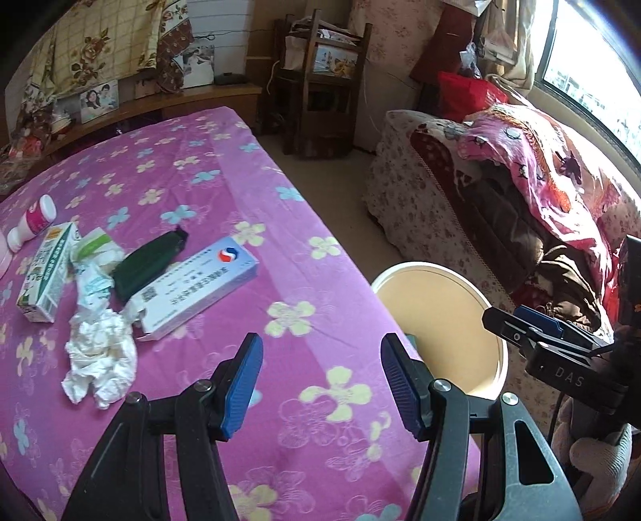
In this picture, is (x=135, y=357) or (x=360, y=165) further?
(x=360, y=165)

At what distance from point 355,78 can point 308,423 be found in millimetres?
1556

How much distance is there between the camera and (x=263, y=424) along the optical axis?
5.56 inches

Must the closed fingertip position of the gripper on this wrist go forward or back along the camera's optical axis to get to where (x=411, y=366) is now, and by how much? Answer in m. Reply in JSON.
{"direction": "back", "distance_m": 0.044}

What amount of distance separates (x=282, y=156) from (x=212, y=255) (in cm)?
129.1

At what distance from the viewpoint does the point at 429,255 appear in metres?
0.752

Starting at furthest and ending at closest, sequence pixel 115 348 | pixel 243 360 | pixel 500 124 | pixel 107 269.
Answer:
1. pixel 500 124
2. pixel 107 269
3. pixel 115 348
4. pixel 243 360

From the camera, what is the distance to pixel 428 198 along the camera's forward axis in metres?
0.678

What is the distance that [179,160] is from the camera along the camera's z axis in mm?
329

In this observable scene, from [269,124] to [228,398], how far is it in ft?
5.747

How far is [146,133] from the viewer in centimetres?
41.0

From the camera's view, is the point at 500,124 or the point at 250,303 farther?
the point at 500,124

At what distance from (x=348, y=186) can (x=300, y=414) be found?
1.180m

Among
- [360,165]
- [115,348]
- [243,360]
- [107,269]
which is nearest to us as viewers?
[243,360]

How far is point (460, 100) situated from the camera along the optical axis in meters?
0.632

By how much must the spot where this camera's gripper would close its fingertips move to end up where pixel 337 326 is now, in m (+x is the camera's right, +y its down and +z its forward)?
(0.015, 0.007, 0.069)

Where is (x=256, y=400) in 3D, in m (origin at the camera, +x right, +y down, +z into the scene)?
(-0.044, 0.087, 0.151)

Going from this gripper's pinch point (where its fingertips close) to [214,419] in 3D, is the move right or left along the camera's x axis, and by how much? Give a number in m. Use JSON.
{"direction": "left", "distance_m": 0.033}

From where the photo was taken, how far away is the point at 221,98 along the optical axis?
0.974m

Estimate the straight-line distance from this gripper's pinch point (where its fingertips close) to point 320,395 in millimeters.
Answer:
60

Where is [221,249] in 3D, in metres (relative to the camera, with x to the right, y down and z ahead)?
(-0.087, -0.023, 0.206)

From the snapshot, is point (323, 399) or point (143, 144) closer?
point (323, 399)

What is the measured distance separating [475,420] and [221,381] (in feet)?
0.301

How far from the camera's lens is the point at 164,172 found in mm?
304

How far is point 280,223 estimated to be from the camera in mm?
266

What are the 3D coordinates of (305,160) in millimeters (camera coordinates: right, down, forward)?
(-84, -655, 1297)

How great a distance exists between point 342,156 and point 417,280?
1.232m
